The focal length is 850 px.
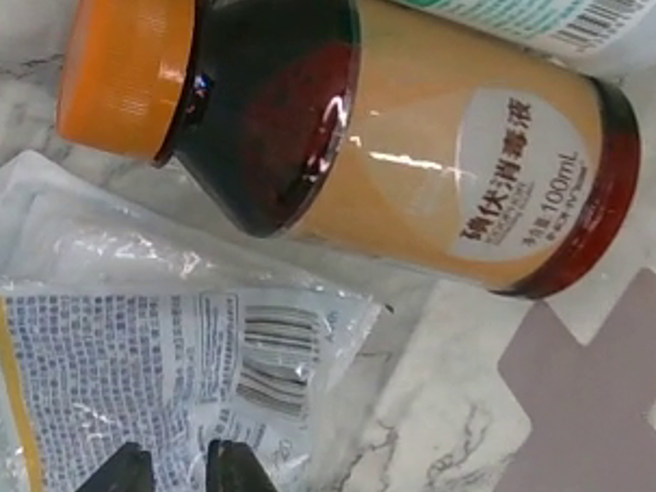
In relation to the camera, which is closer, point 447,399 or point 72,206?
point 72,206

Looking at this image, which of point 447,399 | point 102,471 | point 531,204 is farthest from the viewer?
point 447,399

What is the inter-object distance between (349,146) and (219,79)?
23 mm

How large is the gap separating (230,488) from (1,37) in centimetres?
9.7

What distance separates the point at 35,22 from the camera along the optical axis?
0.158 meters

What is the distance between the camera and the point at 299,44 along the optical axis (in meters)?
0.136

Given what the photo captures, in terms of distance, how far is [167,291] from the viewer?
0.566 ft

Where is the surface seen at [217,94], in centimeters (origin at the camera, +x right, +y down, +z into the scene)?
(-1.7, -2.3, 13.5)

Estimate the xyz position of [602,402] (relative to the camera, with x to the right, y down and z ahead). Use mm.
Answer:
(49, 28, 155)

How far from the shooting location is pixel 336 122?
0.136 metres

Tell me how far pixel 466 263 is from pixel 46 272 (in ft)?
0.272

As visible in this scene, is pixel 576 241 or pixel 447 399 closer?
pixel 576 241

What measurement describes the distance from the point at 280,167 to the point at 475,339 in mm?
106

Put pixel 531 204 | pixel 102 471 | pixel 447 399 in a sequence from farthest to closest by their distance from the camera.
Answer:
pixel 447 399 → pixel 531 204 → pixel 102 471

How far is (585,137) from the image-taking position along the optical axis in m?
0.155

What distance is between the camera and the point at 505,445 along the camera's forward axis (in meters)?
0.249

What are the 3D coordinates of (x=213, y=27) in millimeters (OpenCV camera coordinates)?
(-18, -34, 137)

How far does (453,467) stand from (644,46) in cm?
13.8

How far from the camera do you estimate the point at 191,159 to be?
142 mm

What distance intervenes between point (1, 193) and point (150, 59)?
0.184 ft

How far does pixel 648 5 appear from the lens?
5.61 inches

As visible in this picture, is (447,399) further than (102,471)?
Yes

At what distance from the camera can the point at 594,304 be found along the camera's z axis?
231 millimetres
